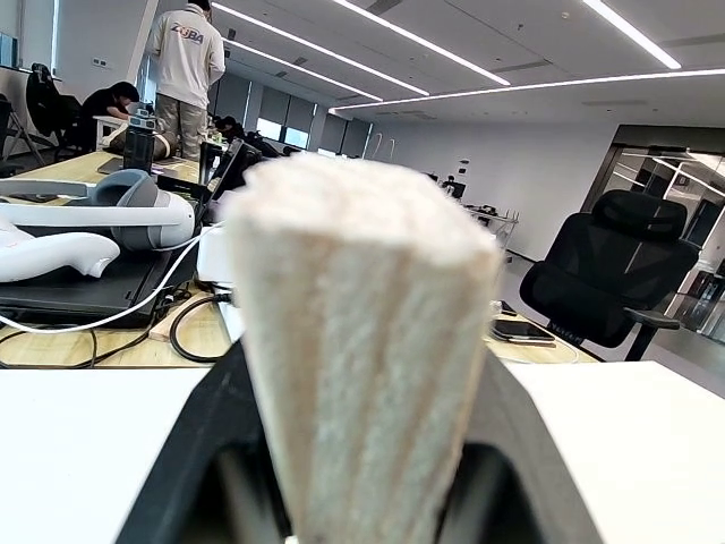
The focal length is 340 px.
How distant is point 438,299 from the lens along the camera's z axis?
0.152ft

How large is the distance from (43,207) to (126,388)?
26.9 cm

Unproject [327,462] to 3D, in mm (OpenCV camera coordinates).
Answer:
(-6, 30, 57)

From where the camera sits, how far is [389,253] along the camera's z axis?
4.5 cm

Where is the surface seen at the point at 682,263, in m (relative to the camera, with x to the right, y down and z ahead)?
(1.133, -0.068, 1.210)

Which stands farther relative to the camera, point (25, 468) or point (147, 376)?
point (147, 376)

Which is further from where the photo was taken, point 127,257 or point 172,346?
point 127,257

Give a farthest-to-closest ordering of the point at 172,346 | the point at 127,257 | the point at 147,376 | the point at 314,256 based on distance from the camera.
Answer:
1. the point at 127,257
2. the point at 172,346
3. the point at 147,376
4. the point at 314,256

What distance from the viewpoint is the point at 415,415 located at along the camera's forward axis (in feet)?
0.175

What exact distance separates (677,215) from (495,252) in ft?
5.470

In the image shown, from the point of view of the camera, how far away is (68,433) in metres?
0.244

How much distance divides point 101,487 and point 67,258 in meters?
0.287

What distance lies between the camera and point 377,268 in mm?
45

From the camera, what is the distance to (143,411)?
280mm

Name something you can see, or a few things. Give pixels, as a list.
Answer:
- swivel chair (611, 278)

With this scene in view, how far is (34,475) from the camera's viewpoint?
0.211 meters

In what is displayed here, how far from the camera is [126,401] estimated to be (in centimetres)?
28.6

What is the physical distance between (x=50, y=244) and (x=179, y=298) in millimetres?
147
